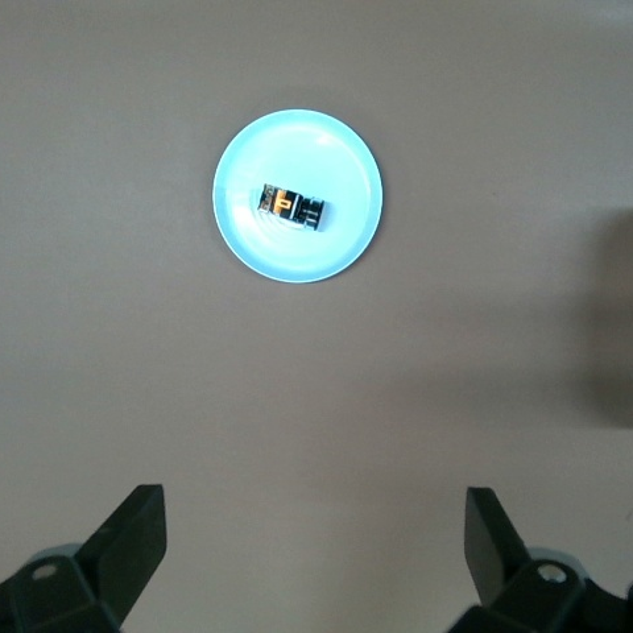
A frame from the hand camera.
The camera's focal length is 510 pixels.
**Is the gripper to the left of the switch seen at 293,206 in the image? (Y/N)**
N

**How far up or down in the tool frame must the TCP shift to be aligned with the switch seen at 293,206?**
up: 5.9in

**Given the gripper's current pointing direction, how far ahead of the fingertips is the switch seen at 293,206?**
15.3in

